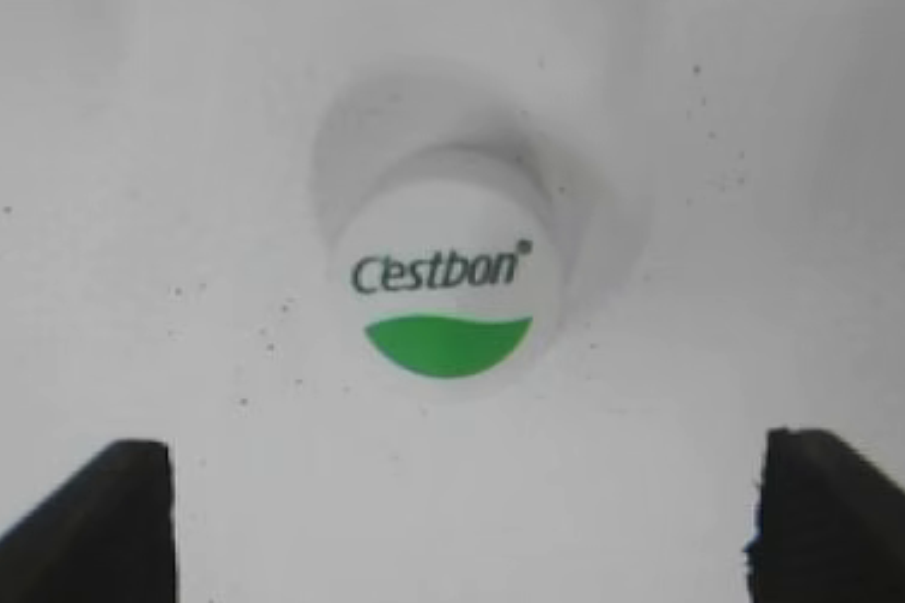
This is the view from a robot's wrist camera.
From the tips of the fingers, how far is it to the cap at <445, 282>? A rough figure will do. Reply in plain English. From the fingertips, the distance to the cap at <445, 282> comes to 3 cm.
